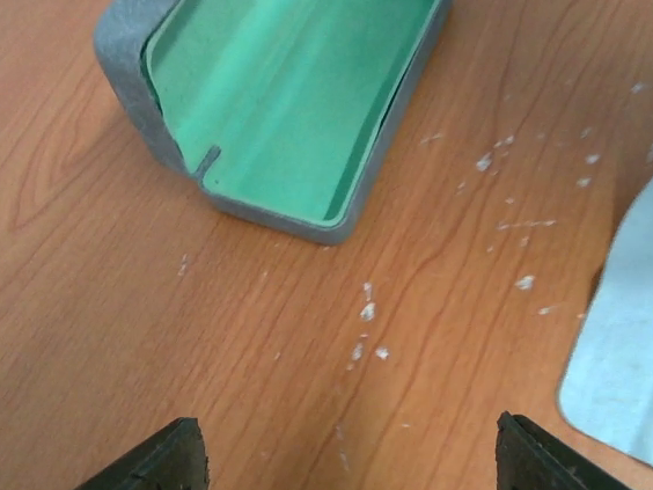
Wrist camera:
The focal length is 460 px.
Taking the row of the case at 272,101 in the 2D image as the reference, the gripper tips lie below it.
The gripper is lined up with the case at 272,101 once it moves 1.4 inches to the left and 2.3 inches up.
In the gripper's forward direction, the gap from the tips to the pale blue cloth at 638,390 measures 1.9 inches.
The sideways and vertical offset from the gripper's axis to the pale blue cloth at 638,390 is 3.8 inches to the right and 1.0 inches down.
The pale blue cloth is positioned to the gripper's right.
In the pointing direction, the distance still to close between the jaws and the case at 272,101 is 6.0 inches.
